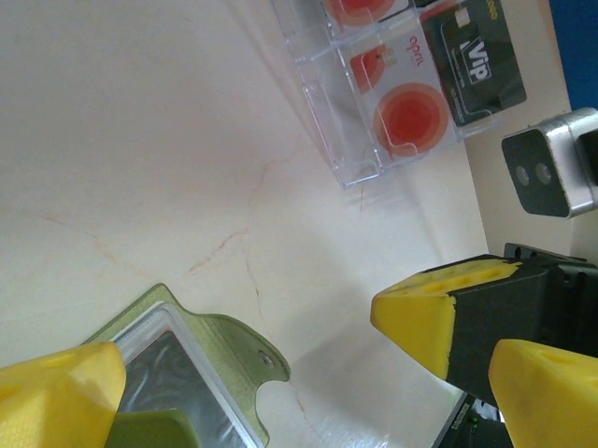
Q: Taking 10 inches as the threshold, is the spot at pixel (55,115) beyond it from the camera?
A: No
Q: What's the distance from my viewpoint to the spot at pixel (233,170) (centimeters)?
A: Approximately 20.7 centimeters
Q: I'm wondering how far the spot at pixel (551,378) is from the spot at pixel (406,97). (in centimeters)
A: Approximately 23.4 centimeters
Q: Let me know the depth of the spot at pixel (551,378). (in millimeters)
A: Approximately 72 millimeters
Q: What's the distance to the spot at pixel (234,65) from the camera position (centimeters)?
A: Approximately 22.0 centimeters
